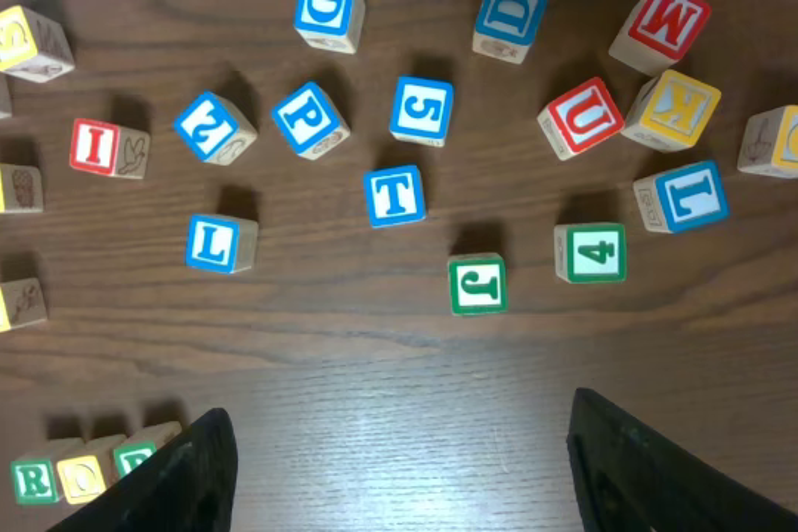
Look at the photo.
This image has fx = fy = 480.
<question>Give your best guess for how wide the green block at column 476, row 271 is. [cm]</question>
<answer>2.9 cm</answer>
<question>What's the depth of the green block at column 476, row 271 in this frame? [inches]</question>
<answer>10.2 in</answer>
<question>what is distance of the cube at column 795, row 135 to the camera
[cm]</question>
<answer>23.3 cm</answer>
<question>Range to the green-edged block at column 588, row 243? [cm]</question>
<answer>25.1 cm</answer>
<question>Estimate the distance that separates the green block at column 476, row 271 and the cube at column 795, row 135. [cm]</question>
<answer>16.9 cm</answer>
